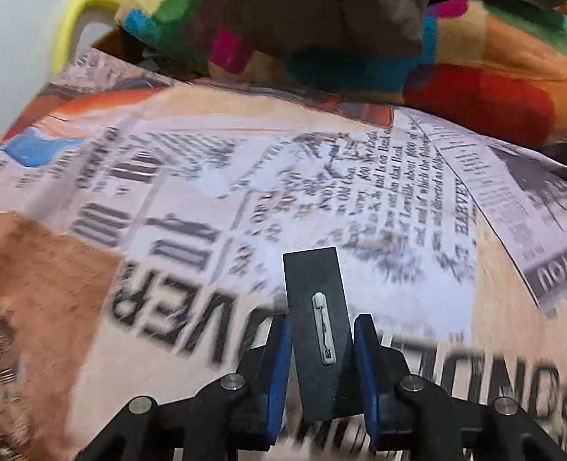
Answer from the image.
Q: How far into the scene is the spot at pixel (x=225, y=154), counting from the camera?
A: The depth is 22.7 cm.
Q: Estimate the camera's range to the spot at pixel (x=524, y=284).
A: It's 15.3 cm away.
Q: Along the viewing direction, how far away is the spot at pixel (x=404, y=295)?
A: Roughly 16.0 cm.
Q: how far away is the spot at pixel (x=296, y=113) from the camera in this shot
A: Roughly 24.3 cm from the viewpoint.
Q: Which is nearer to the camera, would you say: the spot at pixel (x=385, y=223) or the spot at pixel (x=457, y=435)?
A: The spot at pixel (x=457, y=435) is nearer the lens.
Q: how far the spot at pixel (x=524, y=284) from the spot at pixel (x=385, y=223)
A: About 10.5 cm, straight-line.
